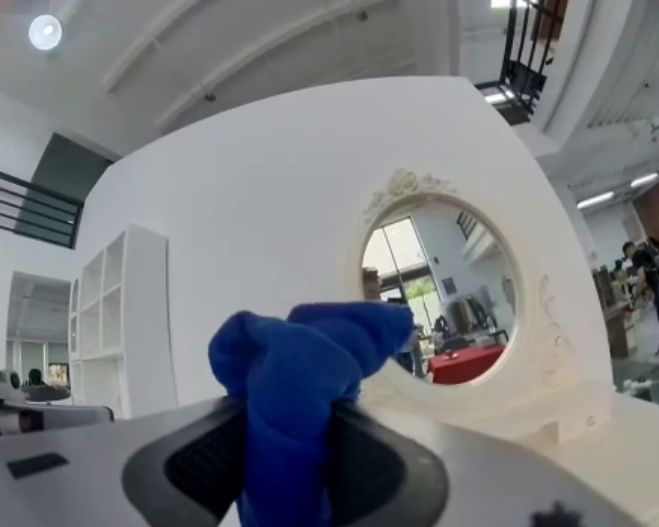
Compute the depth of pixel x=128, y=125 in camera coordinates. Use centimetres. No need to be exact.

317 centimetres

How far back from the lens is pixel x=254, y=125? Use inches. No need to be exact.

44 inches

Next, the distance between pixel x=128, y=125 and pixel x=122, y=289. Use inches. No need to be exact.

191 inches

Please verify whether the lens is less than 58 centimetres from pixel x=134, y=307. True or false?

False

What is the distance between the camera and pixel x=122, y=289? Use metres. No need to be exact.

0.77 metres

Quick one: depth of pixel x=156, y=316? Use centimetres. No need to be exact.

89 centimetres

